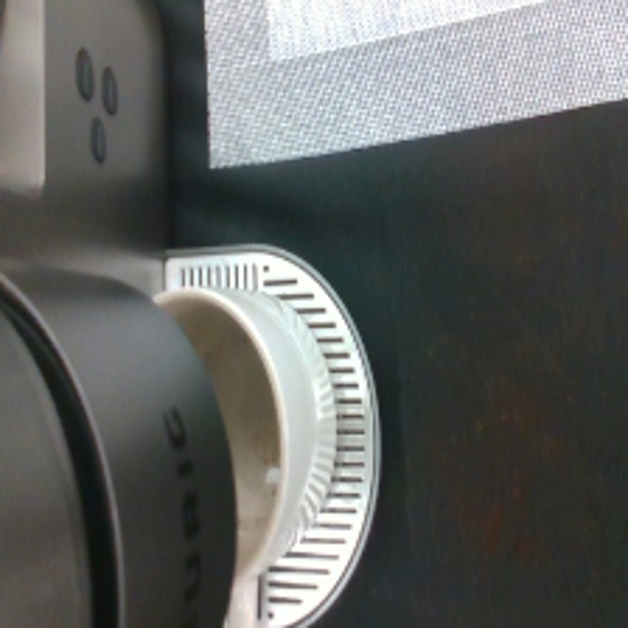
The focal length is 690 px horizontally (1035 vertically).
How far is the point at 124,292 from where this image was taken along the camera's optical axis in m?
0.195

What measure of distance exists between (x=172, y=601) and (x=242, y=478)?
228 mm

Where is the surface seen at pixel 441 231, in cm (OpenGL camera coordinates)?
(6.8, 3.2, -39.8)

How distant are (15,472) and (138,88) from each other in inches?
10.89

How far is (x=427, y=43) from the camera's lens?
1.323 ft

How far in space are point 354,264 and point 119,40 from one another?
0.505 ft

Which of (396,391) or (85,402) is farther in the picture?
(396,391)

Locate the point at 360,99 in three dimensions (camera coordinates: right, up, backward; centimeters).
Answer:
(2.1, 8.6, -41.1)

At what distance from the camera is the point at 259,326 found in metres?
0.315

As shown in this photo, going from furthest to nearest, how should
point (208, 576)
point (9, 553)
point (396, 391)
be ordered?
point (396, 391) > point (208, 576) > point (9, 553)

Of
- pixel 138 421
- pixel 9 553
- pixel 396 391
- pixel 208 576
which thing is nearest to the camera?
pixel 9 553

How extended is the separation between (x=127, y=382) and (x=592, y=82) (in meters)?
0.304

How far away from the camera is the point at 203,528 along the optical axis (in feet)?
0.611

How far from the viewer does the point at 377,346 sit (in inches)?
15.92

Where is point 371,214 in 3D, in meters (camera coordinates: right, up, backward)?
(0.028, 0.040, -0.407)

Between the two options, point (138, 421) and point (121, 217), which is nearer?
point (138, 421)

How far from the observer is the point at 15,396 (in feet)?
0.458

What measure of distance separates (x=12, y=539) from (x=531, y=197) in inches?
12.39

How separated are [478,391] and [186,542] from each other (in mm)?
247

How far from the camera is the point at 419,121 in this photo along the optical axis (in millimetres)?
403

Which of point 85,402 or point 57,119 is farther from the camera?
point 57,119

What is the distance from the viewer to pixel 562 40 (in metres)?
0.385

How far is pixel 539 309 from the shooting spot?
384 millimetres
